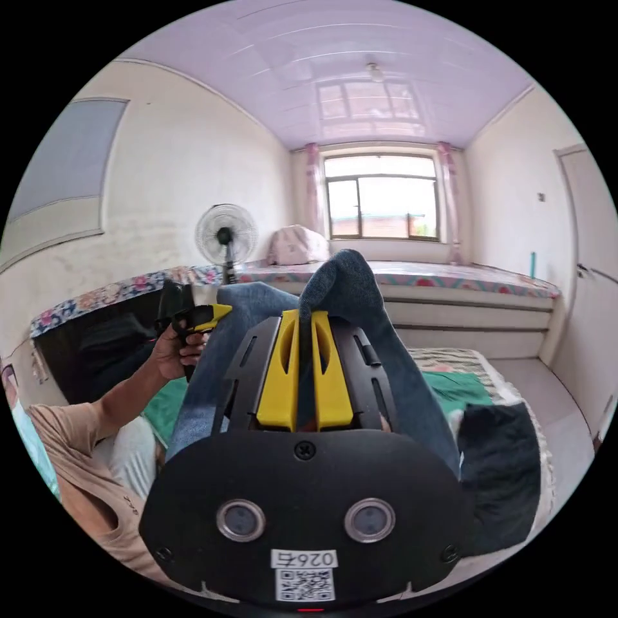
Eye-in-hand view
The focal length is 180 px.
[INFO] camera-to-spot at pixel (448, 252) distance: 3.69 m
[INFO] shallower of the spot at pixel (307, 199) and the spot at pixel (156, 250): The spot at pixel (156, 250)
[INFO] the spot at pixel (159, 270) range from camera: 1.59 m
[INFO] larger camera distance the spot at pixel (405, 301) or the spot at pixel (284, 158): The spot at pixel (284, 158)
[INFO] the spot at pixel (282, 279) depth estimate: 2.31 m
